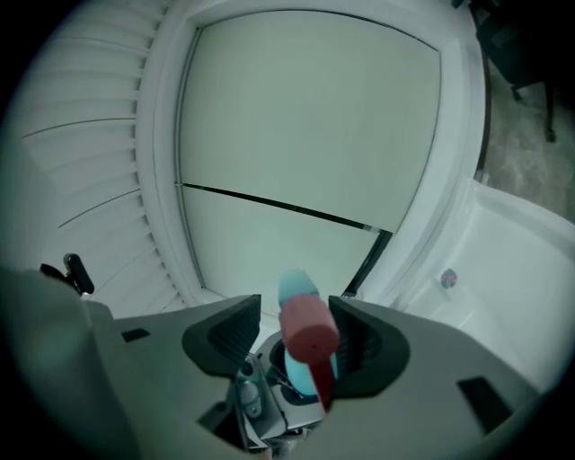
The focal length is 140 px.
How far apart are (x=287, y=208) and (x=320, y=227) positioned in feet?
1.04

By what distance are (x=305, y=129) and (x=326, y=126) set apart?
0.15m

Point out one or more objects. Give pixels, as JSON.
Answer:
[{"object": "pink collar", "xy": [308, 328]}]

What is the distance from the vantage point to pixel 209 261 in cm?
170.6

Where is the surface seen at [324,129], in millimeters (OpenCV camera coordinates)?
(236, -684, 786)

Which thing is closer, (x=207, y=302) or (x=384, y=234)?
(x=384, y=234)

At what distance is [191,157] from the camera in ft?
3.48

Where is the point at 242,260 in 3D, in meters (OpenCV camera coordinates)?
(-0.567, 0.354, 1.534)

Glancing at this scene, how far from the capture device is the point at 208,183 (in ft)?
3.77

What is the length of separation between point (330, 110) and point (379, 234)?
1048 millimetres

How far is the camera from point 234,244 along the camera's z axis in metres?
1.44

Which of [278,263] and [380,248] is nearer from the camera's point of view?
[380,248]

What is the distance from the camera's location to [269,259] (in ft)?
4.70

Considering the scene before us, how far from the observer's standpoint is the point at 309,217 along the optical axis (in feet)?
3.67

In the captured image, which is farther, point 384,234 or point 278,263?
point 278,263

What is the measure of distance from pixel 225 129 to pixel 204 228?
3.540 feet

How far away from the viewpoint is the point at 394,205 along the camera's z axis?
2.954 feet

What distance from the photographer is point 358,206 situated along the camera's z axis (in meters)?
0.98
